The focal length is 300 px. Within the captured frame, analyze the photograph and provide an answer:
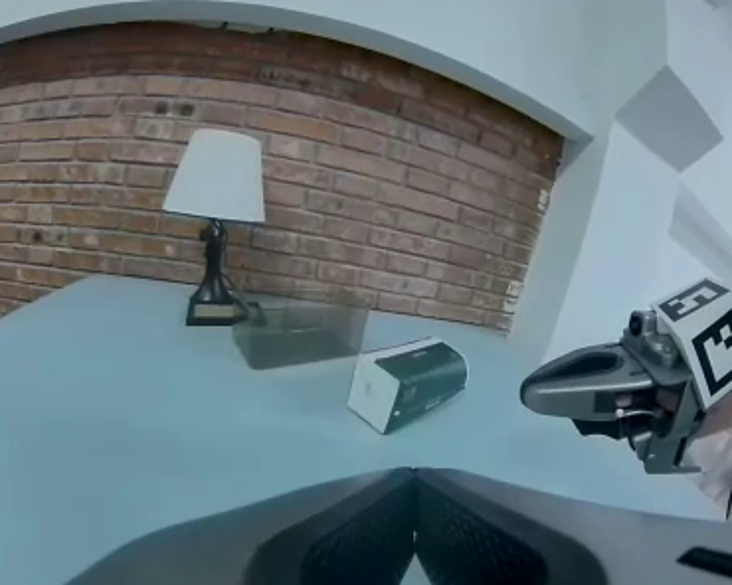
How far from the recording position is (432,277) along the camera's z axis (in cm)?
87.3

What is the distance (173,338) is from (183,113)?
58.0 cm

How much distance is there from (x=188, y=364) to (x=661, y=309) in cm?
57.3

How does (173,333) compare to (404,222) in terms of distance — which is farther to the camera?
(404,222)

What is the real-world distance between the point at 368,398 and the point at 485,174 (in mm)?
751

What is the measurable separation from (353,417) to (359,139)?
68.1 centimetres

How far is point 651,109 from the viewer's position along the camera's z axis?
0.55m

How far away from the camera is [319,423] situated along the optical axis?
1.143 ft

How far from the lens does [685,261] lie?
995 millimetres

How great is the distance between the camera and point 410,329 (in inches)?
29.95

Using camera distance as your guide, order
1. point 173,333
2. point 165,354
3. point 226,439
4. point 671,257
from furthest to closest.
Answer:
point 671,257 > point 173,333 > point 165,354 > point 226,439

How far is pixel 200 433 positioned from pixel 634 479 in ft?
1.90

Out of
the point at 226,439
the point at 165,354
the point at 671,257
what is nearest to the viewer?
the point at 226,439

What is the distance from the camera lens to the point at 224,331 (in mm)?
549

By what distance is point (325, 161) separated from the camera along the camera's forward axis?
75.6 cm

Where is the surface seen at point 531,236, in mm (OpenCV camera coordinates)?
(534, -197, 883)

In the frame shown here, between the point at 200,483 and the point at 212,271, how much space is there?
0.52 meters

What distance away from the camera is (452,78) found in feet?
2.23

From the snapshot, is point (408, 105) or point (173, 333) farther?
point (408, 105)

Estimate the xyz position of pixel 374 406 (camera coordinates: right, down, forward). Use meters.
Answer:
(0.008, 0.139, 0.349)

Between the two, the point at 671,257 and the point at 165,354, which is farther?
the point at 671,257

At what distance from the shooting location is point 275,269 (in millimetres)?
808

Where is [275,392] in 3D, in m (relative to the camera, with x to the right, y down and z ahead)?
(-0.127, 0.136, 0.398)
